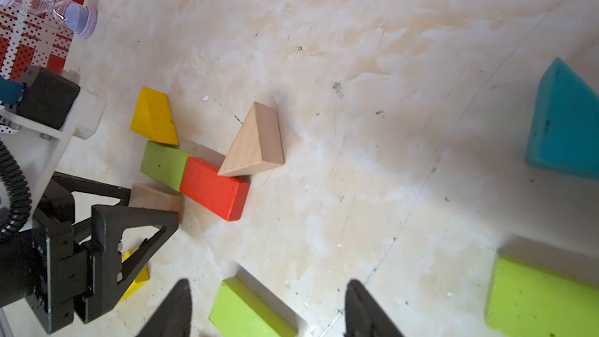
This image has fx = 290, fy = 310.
With respect to the tan wedge at 256,143, where is the teal wedge at 589,143 in depth from the camera: closer or farther? closer
Looking at the picture, is the teal wedge at 589,143 to the right or to the left of the fingertips? right
Is the tan wedge at 256,143 on the right-hand or left-hand side of the teal wedge at 589,143 in this picture? left
Considering only up and down in the image, which one takes the gripper away from the teal wedge at 589,143? down
